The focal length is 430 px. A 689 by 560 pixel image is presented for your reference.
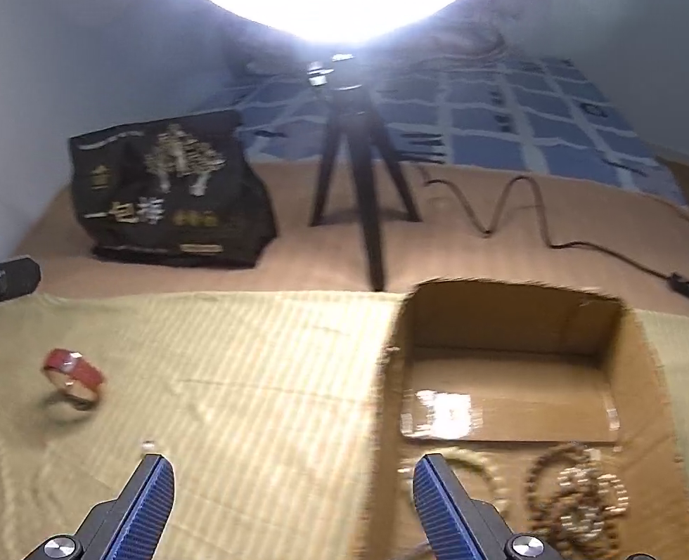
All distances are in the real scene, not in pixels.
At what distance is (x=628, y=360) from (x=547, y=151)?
18.23 inches

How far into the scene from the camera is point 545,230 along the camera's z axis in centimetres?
43.2

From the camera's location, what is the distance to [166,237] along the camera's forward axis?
1.403 ft

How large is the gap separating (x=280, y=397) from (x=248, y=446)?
0.044m

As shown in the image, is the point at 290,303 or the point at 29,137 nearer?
the point at 290,303

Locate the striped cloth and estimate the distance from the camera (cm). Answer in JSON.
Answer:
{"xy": [232, 415], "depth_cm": 29.0}

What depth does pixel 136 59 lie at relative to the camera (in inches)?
29.74

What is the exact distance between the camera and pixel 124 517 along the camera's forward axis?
0.073 m

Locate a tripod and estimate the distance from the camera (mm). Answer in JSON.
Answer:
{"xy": [358, 162], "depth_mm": 357}

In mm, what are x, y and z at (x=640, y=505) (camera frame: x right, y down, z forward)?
(187, 124, 191)

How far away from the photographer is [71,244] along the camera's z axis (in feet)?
1.666

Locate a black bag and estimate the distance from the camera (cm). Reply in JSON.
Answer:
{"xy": [176, 197], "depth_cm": 41.3}

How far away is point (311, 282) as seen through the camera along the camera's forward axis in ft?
1.302

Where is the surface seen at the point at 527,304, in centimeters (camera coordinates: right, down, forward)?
(12.7, 1.3, 28.2)

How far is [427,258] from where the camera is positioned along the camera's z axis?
0.411 m

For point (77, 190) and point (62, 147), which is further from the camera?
point (62, 147)

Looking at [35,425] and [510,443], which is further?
[35,425]

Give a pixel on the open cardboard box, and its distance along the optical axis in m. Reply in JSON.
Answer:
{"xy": [506, 317], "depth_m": 0.290}

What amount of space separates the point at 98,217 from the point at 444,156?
46.4cm

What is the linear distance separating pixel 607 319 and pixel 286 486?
0.250 m

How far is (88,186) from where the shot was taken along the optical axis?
42.6 centimetres
